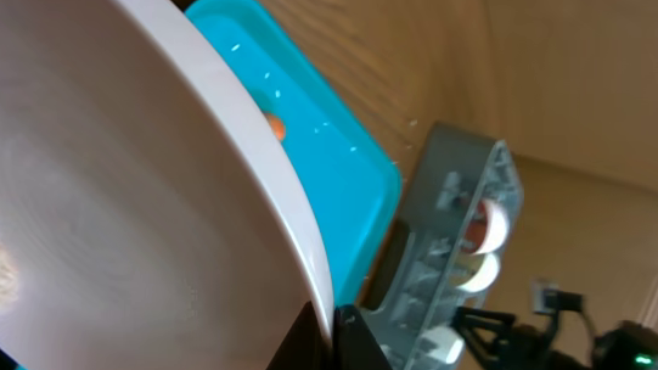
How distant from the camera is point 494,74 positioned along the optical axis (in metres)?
0.81

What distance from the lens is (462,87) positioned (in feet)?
2.24

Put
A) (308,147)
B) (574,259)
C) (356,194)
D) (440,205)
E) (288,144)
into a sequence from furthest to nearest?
(574,259) → (440,205) → (356,194) → (308,147) → (288,144)

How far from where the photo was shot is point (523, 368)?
44.0 centimetres

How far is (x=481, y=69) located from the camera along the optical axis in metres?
0.73

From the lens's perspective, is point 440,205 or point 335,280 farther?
point 440,205

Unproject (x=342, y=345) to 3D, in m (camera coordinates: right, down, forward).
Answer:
(0.002, 0.028, 0.070)

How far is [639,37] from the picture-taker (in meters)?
0.56

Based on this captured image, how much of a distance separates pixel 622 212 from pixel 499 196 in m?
0.45

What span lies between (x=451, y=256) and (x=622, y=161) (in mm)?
635

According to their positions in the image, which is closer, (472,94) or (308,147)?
(308,147)

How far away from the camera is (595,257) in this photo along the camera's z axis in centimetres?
102.5

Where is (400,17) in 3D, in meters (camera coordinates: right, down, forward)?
(0.081, -0.189, 0.444)

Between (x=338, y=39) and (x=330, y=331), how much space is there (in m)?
0.34

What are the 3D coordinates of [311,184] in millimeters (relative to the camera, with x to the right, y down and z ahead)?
(-17, -1, 405)

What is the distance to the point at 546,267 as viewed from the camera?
1.07 metres

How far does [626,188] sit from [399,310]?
2.669 ft

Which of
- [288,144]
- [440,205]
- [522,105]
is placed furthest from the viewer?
[522,105]

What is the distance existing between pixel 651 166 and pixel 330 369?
1.09 meters

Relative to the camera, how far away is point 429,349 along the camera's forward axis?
762mm

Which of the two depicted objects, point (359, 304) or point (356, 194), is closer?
point (356, 194)

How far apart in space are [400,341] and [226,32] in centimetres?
50.0

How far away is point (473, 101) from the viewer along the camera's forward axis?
761mm
